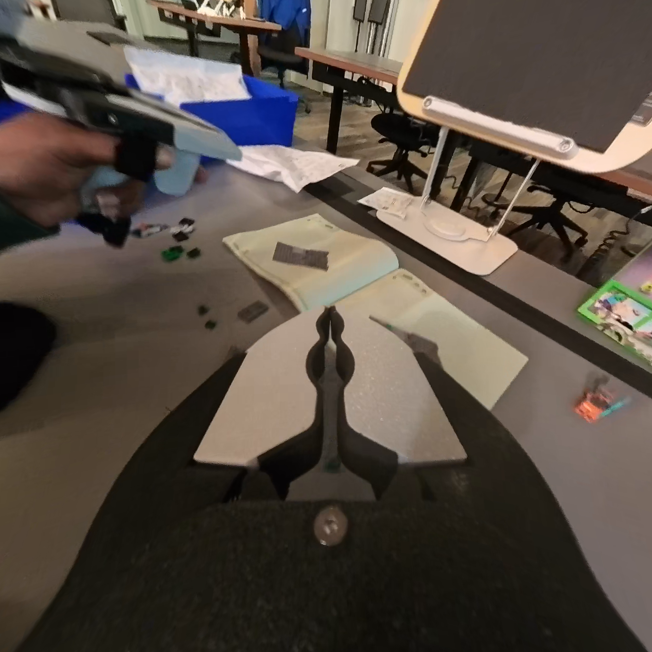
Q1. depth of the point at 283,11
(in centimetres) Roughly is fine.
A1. 323 centimetres.

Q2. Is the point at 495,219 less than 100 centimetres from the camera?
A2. No.

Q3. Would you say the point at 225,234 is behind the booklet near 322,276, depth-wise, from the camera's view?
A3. Yes.

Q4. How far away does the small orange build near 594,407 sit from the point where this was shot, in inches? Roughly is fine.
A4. 11 inches.

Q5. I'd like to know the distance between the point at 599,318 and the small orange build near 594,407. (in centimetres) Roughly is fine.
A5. 16 centimetres.

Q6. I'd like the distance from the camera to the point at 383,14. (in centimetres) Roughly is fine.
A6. 376 centimetres.

